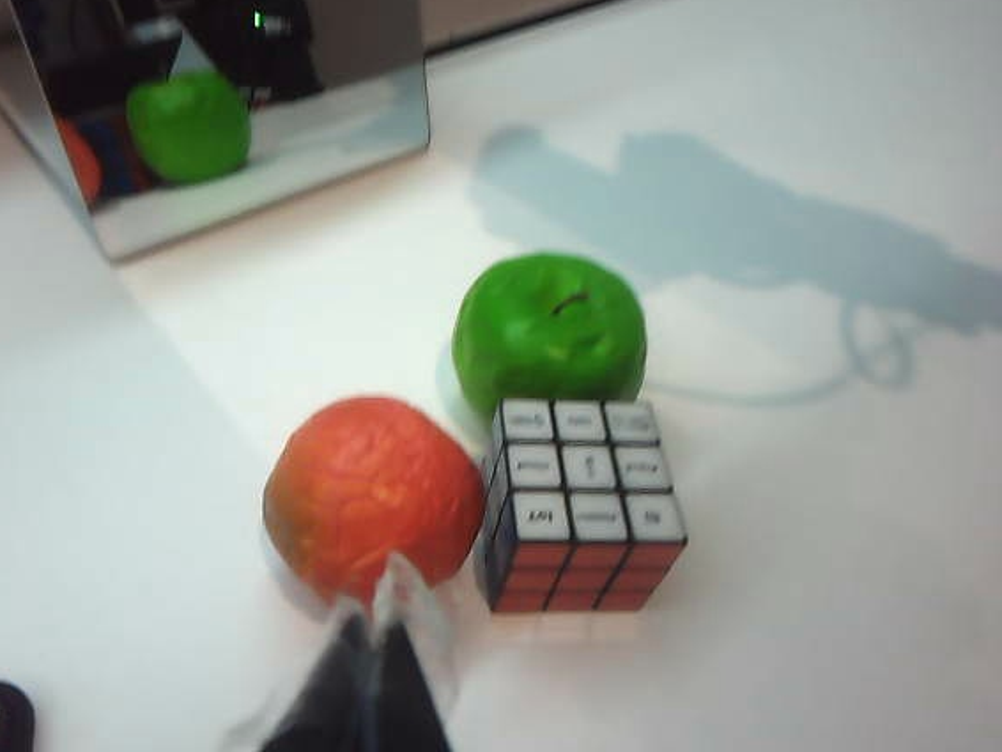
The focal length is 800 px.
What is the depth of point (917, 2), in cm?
69.0
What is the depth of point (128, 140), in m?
0.365
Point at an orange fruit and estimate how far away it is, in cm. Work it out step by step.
Pixel: (370, 482)
Opposite edges: (297, 429), (446, 578)
Apparent size = sqrt((446 - 297)^2 + (578 - 429)^2) = 211 px
Physical size ≈ 6.8 cm
Depth = focal length * physical size / apparent size = 800 * 6.8 / 211 = 25.8 cm
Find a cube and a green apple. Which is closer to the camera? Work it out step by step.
Cube: pixel (583, 522), depth ≈ 26.0 cm
Green apple: pixel (547, 326), depth ≈ 30.0 cm
Comparison: 26.0 < 30.0
Closer to the camera: cube
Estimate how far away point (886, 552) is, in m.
0.331
